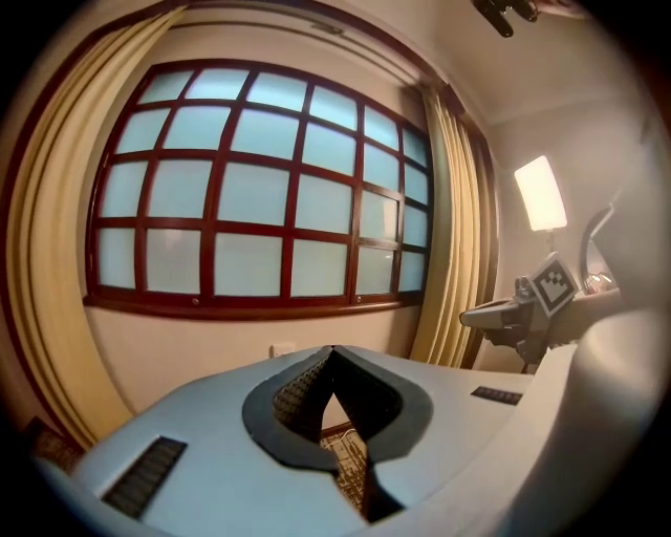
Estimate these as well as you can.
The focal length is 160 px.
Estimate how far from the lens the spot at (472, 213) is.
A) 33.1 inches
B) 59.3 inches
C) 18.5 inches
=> A
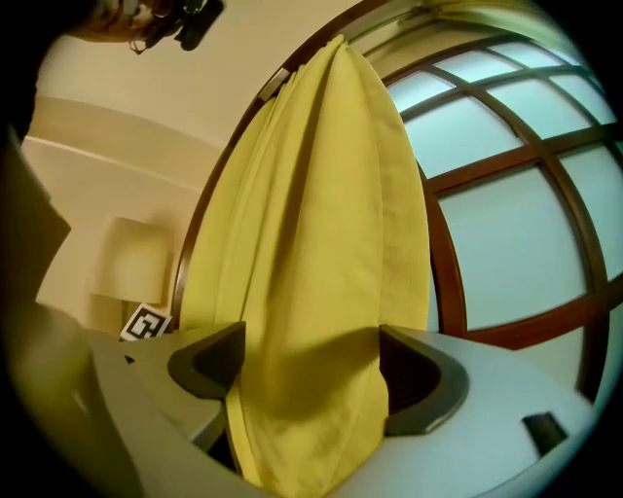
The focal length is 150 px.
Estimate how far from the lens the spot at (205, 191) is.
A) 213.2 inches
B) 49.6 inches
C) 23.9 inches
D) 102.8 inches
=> C
